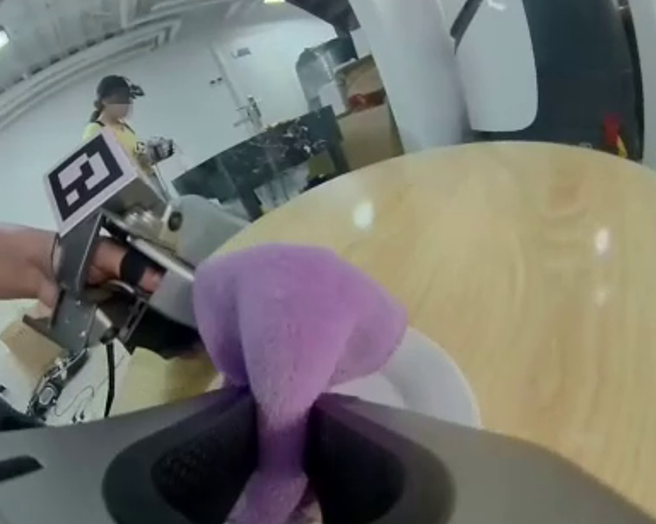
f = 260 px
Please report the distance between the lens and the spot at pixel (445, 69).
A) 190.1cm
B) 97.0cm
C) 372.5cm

B) 97.0cm

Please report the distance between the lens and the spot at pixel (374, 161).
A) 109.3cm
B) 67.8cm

A) 109.3cm

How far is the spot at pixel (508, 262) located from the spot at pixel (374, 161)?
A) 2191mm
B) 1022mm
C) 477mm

B) 1022mm

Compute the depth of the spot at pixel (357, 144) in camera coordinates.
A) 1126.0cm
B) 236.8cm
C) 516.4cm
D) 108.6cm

D) 108.6cm

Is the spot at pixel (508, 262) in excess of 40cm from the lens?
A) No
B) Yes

A) No

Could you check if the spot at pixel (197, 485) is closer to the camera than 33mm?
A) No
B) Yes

A) No

